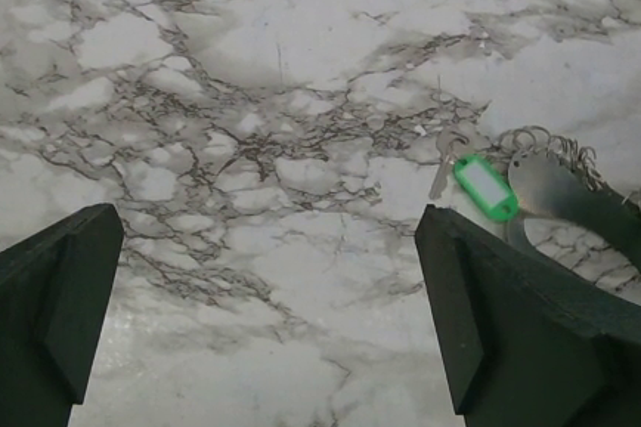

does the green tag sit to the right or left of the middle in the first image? right
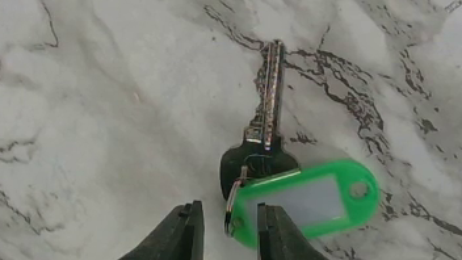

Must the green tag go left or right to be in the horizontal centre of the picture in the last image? left
